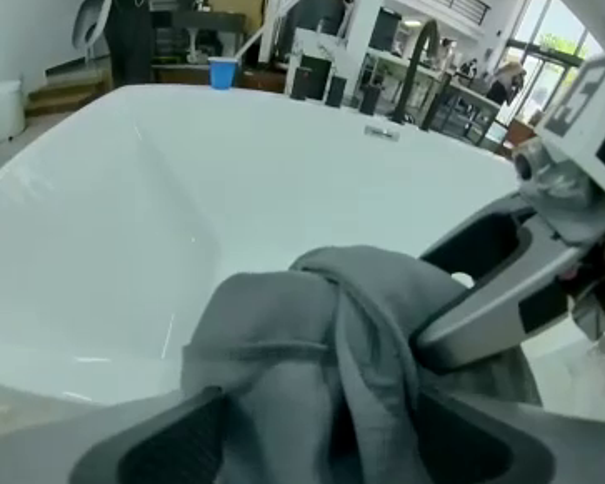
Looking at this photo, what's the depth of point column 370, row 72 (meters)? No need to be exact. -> 2.38 m.
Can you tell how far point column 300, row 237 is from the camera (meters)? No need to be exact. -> 0.81 m.
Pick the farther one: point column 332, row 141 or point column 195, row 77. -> Point column 195, row 77.
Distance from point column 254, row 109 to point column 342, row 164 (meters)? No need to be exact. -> 0.28 m.
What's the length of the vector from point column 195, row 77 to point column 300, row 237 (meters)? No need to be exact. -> 2.25 m.
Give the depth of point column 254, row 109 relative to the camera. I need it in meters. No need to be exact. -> 0.61 m.
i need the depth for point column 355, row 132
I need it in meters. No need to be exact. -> 0.66 m.
